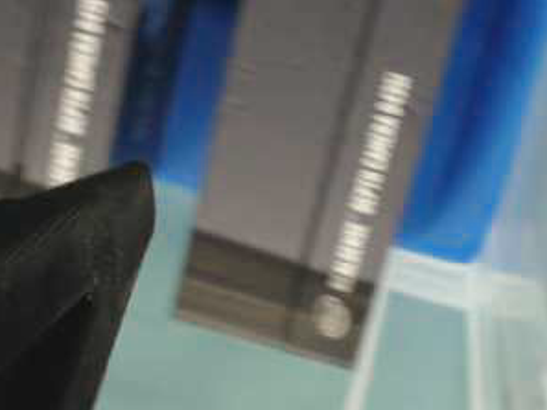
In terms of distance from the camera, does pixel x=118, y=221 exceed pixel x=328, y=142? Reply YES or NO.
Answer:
NO.
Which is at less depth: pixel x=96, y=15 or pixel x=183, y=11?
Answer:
Pixel x=96, y=15.
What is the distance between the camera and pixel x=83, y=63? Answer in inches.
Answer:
About 11.8 inches.
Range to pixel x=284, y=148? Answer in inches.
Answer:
About 11.8 inches.
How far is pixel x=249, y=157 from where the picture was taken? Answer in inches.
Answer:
About 11.9 inches.
